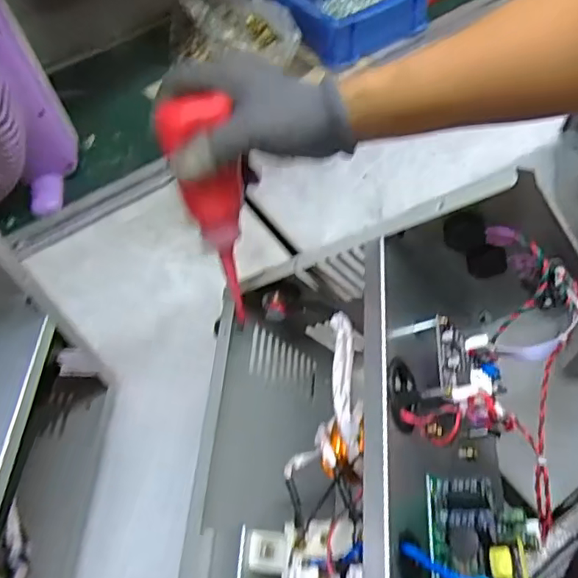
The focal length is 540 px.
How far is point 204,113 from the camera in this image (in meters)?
0.338

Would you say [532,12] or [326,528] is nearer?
[532,12]

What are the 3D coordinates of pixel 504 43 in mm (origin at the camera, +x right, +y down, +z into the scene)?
(130, -148, 325)

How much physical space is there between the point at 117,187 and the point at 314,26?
392 mm

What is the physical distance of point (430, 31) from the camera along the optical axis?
90.2 centimetres

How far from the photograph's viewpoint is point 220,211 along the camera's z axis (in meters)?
0.373

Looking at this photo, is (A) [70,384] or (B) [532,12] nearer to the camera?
(B) [532,12]

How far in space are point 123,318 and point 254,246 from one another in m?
0.178

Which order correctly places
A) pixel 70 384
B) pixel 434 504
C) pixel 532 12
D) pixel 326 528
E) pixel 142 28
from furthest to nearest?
pixel 142 28 > pixel 70 384 > pixel 326 528 > pixel 532 12 > pixel 434 504

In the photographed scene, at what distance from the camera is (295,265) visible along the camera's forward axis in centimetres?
42.7

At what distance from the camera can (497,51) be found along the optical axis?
1.078ft

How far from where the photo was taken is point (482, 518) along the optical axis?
0.897 feet

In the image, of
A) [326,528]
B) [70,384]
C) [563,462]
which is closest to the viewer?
[326,528]

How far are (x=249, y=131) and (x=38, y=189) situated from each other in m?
0.500

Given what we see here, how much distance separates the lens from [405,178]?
0.709m

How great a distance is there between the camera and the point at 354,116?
0.361 m

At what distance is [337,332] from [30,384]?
0.847 ft

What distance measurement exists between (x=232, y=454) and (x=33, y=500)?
193mm

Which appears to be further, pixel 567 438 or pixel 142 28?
pixel 142 28

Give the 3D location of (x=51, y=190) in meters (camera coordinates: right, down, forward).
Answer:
(-0.322, -0.133, 0.731)

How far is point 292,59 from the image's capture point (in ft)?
2.677

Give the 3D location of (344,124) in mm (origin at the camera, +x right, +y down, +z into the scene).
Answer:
(37, -110, 362)

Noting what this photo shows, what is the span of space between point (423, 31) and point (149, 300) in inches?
25.02
